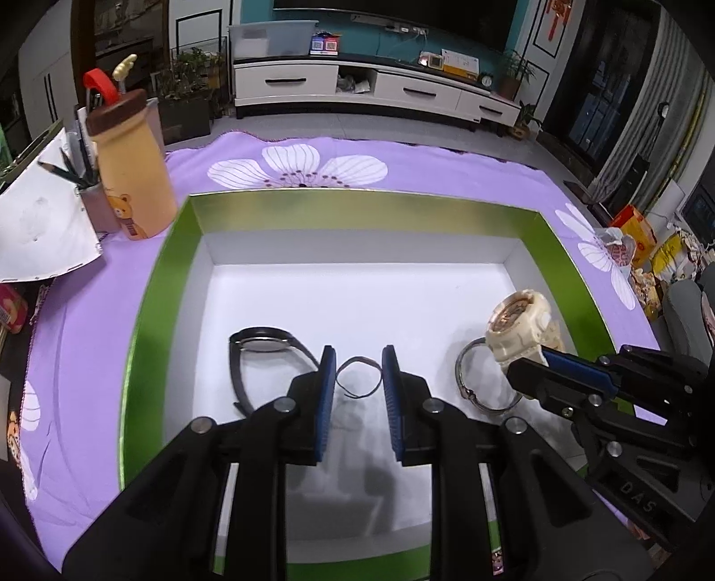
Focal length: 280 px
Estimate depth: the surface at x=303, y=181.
About 288 mm.
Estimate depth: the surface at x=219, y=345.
About 166 mm.
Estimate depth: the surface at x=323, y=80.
About 1266 mm.
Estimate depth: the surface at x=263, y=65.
About 1100 mm.
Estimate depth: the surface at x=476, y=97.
About 1467 mm.
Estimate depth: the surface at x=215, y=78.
About 1152 mm.
